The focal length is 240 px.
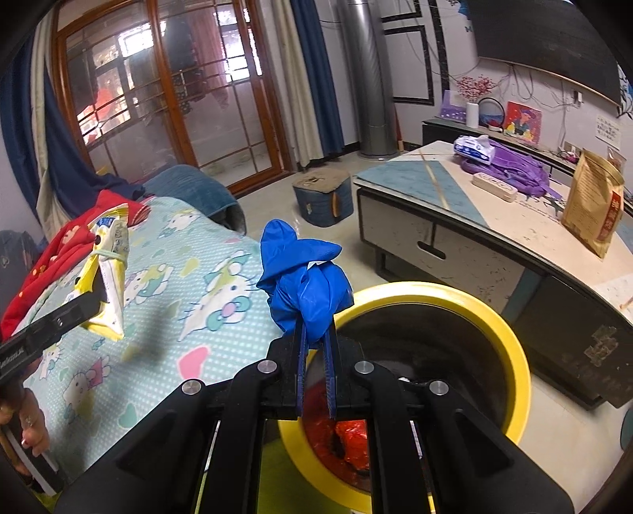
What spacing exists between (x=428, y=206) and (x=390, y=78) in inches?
75.12

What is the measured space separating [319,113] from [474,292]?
6.113 ft

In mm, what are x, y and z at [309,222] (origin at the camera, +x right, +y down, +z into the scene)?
(-30, -216, 1425)

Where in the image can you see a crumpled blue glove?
(307, 277)

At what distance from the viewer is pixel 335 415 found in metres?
0.065

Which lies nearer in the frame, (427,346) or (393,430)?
(393,430)

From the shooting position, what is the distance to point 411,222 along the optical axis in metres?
0.691

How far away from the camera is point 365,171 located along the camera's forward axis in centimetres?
82.2

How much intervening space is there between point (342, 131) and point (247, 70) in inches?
43.02

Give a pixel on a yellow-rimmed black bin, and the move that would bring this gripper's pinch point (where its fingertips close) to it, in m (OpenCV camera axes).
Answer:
(510, 348), offset (0.220, 0.064, 0.063)

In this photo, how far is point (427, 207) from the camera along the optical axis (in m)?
0.602

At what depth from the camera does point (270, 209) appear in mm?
1673

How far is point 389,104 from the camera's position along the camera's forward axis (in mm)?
1833

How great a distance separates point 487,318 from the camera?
0.231 meters

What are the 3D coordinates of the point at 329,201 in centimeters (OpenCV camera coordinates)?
(8.0, -31.0, 126.2)

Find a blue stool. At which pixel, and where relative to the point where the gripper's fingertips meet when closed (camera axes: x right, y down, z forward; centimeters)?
[323, 198], offset (4.3, -35.8, 111.9)

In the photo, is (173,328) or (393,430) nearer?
(393,430)

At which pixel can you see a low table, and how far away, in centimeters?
(495, 222), 49.0 centimeters

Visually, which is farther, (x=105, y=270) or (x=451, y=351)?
(x=451, y=351)

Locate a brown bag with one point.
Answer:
(594, 206)

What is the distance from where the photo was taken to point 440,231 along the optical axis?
2.012ft

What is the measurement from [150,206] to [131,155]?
138.5cm
